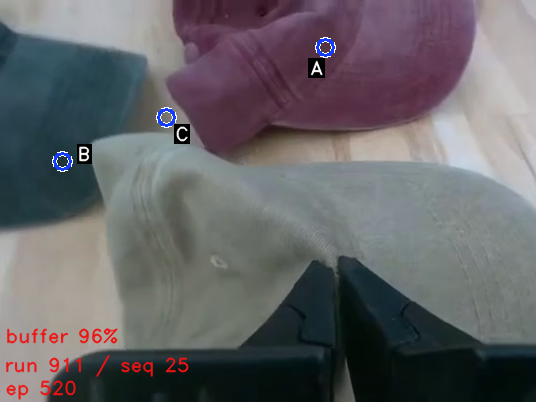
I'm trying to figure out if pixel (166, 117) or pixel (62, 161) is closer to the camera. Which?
Pixel (62, 161).

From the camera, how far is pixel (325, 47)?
20.8cm or so.

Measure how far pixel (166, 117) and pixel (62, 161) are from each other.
Roughly 7.0cm.

